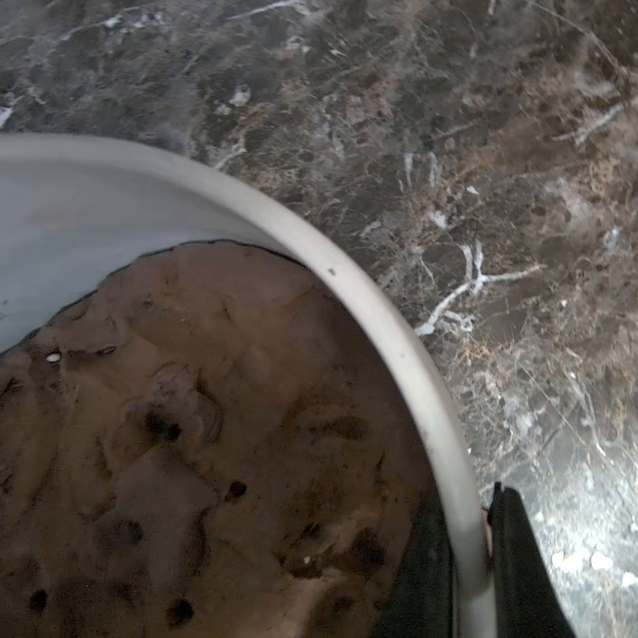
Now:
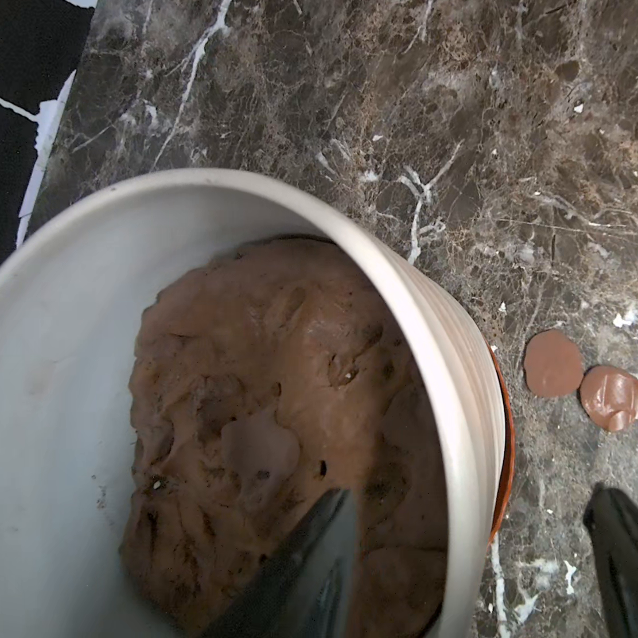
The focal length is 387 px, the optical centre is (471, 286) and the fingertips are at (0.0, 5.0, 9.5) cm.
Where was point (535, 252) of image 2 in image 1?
[531, 428]
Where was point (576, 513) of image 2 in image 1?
out of view
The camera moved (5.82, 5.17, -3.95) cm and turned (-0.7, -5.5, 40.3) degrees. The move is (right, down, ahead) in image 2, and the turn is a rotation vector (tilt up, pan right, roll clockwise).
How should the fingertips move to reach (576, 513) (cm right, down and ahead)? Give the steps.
Same point in image 1: out of view, so can't triangulate
Depth ~ 25.2 cm
Right of the camera ~ 6.9 cm
Down from the camera ~ 13.8 cm
Offset = (right, down, depth) - fingertips = (6.9, 13.8, 25.2) - (0.0, 5.0, 9.5) = (6.9, 8.8, 15.7) cm
Is that point where the fingertips would close? no
